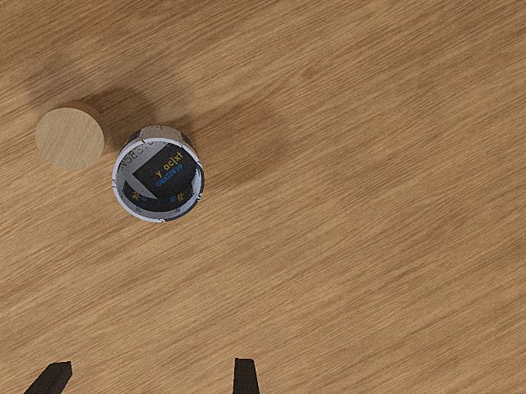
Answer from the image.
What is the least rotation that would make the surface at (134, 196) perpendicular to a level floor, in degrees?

About 2 deg.

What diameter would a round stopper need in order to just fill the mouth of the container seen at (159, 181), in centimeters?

About 7.4 centimeters.

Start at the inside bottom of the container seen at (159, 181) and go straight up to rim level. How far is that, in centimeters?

About 4.7 centimeters.

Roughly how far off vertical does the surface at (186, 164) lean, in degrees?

About 90 deg.

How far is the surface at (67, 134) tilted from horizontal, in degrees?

About 0 deg.

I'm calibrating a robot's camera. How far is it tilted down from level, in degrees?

About 65 deg.

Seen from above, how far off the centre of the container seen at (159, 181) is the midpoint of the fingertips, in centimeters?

About 2.0 centimeters.

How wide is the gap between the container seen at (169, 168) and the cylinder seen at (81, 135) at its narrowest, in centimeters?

About 1.4 centimeters.

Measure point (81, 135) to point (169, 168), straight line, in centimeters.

About 8.8 centimeters.

